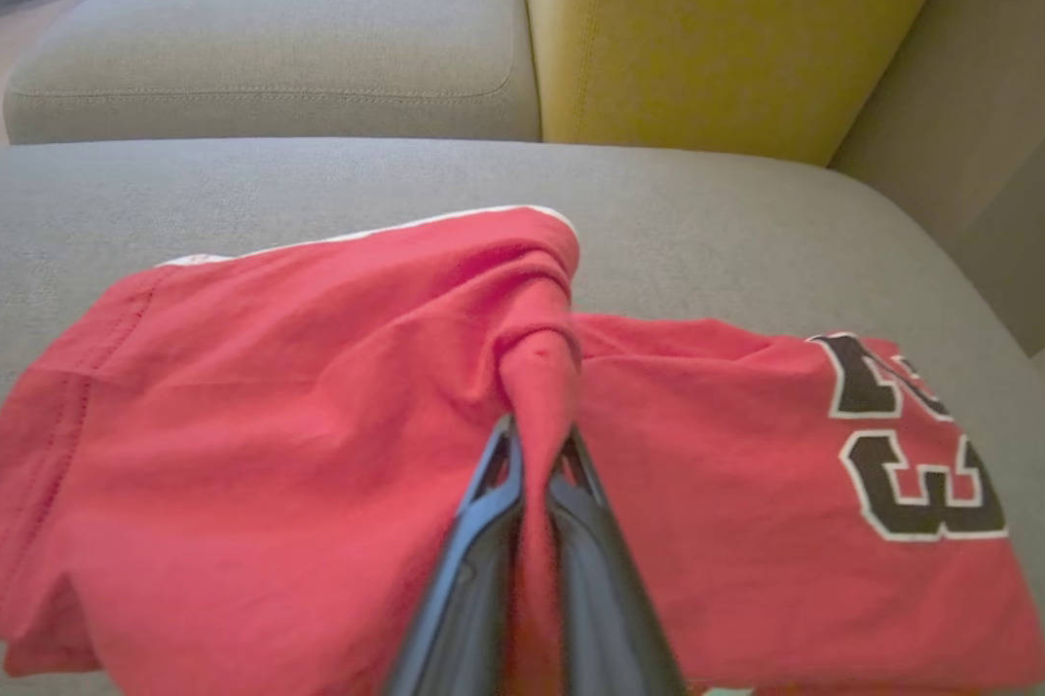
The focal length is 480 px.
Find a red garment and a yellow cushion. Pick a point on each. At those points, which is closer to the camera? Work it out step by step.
Red garment: at (229, 456), depth: about 12.5 cm
Yellow cushion: at (735, 74), depth: about 43.2 cm
Comparison: 12.5 < 43.2
Answer: red garment
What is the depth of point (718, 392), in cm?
19.4
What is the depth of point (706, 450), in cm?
18.5
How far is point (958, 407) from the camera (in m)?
0.263
